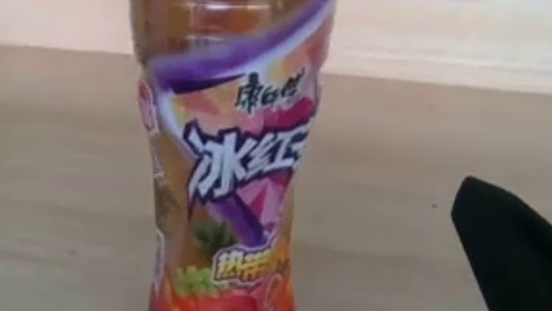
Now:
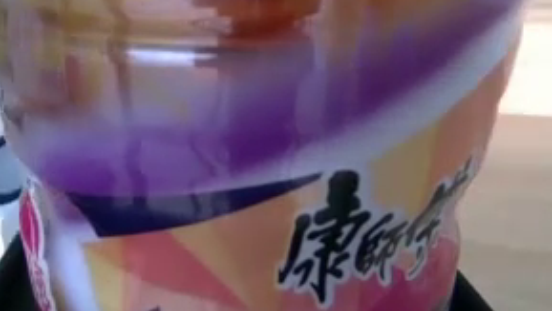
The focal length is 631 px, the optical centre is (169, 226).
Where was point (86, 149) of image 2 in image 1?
moved
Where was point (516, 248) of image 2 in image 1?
[325, 248]
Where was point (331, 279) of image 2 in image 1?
moved
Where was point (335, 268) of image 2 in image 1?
moved
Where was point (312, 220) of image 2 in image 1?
moved
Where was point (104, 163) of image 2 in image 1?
moved
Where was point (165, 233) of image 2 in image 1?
moved
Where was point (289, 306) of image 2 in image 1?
moved
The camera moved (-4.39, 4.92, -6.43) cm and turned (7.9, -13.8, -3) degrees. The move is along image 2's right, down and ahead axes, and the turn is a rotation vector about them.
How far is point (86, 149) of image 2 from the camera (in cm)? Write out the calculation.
In image 1: it moved, so can't triangulate
Estimated depth ≈ 6.6 cm
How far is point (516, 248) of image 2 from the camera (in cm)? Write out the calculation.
In image 1: (325, 248)
Lens distortion: small
With the camera's turn undone = (325, 248) rotated by (-7.9, 13.8, 3) degrees = (500, 356)
Parallax in y = 356 - 248 = 108 px
Pixels from centre = 356 - 226 = 130 px
Depth = (focal length × move down - pixels from centre × move ahead) / parallax = (631 × 4.92 - 130 × (-6.43)) / 108 = (3104.52 - (-835.9)) / 108 = 3940.42 / 108 = 36.5 cm
